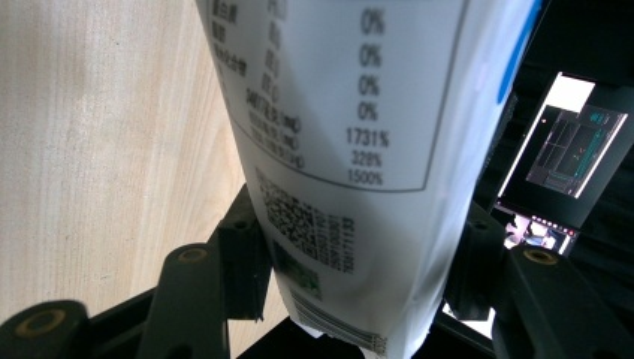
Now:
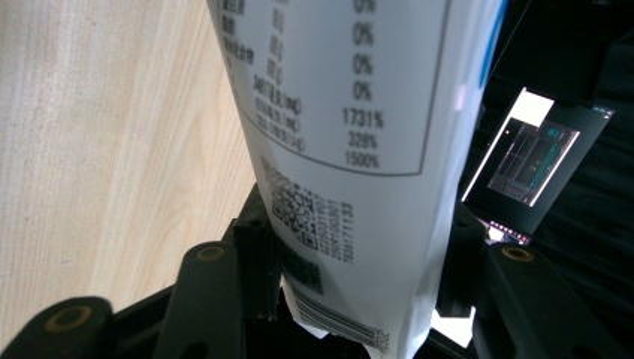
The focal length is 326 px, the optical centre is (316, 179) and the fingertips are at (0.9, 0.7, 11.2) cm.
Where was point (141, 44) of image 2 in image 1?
[163, 59]
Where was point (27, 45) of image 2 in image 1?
[57, 70]
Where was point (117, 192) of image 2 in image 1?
[149, 207]
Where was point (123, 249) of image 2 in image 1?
[158, 262]
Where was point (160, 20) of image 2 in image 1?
[180, 34]
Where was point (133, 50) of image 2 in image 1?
[156, 66]
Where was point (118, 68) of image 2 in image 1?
[143, 84]
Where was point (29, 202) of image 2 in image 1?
[67, 221]
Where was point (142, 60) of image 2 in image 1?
[165, 75]
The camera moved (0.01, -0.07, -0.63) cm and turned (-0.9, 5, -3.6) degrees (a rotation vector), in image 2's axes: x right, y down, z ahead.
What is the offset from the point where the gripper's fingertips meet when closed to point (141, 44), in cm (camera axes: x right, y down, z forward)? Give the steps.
Same point in image 1: (163, 59)
Lens distortion: small
Corrected for the turn = (163, 59) rotated by (0.9, -5, 3.6) degrees = (134, 37)
Parallax in x = 134 - 141 = -7 px, too small to triangulate
Depth ~ 17.5 cm
Right of the camera = (x - centre x) * depth / focal length = (141 - 316) * 17.5 / 326 = -9.4 cm
Down from the camera = (y - centre y) * depth / focal length = (44 - 179) * 17.5 / 326 = -7.2 cm
From the fingertips = (right, down, depth) - fingertips = (-9.4, -7.2, 17.5) - (0.9, 0.7, 11.2) = (-10.3, -7.9, 6.3) cm
Would the fingertips close on that exact spot? no
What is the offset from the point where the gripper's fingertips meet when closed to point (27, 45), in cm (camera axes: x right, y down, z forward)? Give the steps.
Same point in image 1: (57, 70)
Lens distortion: small
Corrected for the turn = (57, 70) rotated by (0.9, -5, 3.6) degrees = (14, 37)
Parallax in x = 14 - 27 = -13 px
Pixels from centre = 14 - 316 = -302 px
Depth = (focal length * move right - pixels from centre * move ahead) / parallax = (326 * 0.01 - (-302) * (-0.63)) / (-13) = (3.26 - 190.26) / (-13) = -187 / (-13) = 14.4 cm
Right of the camera = (x - centre x) * depth / focal length = (27 - 316) * 14.4 / 326 = -12.8 cm
Down from the camera = (y - centre y) * depth / focal length = (45 - 179) * 14.4 / 326 = -5.9 cm
From the fingertips = (right, down, depth) - fingertips = (-12.8, -5.9, 14.4) - (0.9, 0.7, 11.2) = (-13.7, -6.6, 3.2) cm
Would the fingertips close on that exact spot? no
